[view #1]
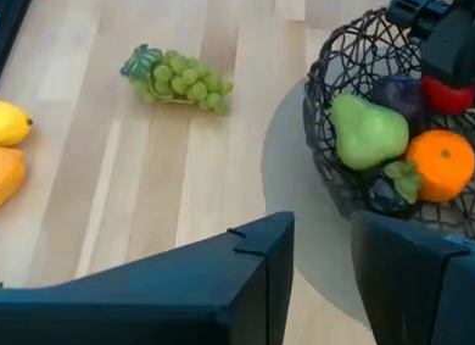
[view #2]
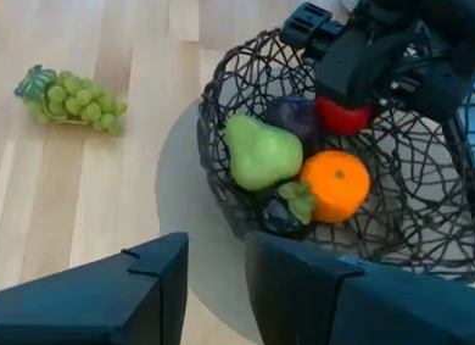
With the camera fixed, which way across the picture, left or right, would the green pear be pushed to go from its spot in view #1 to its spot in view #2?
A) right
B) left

B) left

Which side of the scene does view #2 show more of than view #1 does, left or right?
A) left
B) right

B) right

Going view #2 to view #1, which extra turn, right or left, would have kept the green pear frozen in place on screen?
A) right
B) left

A) right

